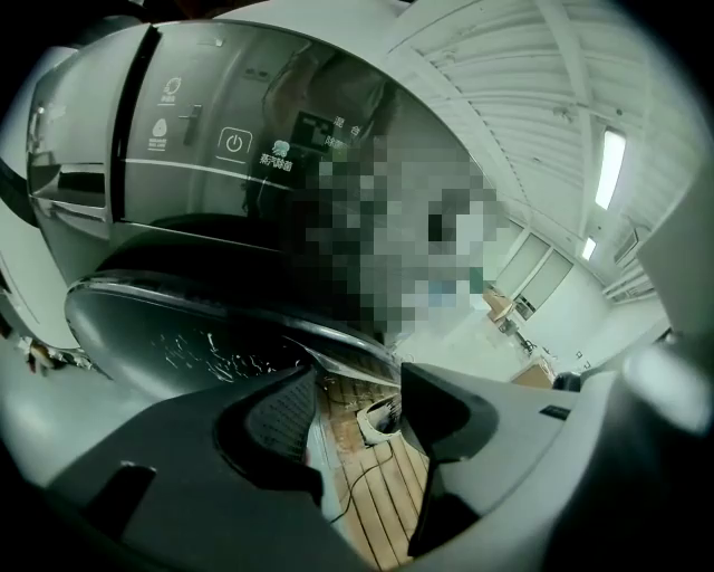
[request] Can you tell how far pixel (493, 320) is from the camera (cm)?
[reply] Maybe 345.4 cm.
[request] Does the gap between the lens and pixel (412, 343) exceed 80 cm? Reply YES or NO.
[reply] YES
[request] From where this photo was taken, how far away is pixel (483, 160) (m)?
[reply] 2.708 m.
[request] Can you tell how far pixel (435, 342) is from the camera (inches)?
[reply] 75.6 in, roughly.
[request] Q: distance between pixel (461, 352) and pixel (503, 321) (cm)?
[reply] Estimated: 278.7 cm.
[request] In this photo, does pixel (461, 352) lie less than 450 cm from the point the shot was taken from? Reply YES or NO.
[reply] YES
